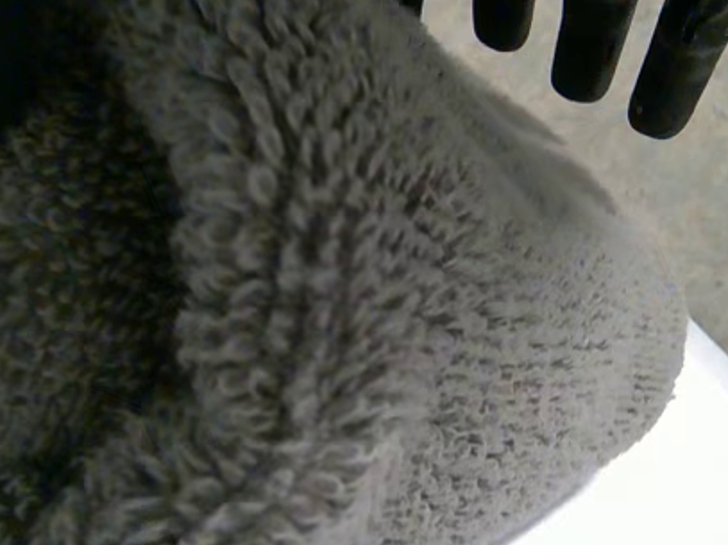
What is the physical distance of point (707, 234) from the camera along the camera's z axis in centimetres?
61.8

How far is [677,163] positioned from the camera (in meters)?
0.640

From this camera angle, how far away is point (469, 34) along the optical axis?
30.97 inches

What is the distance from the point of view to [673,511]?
0.752 feet

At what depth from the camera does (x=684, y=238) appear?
2.064 ft

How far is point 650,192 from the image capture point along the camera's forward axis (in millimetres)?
652

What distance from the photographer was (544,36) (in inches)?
28.68
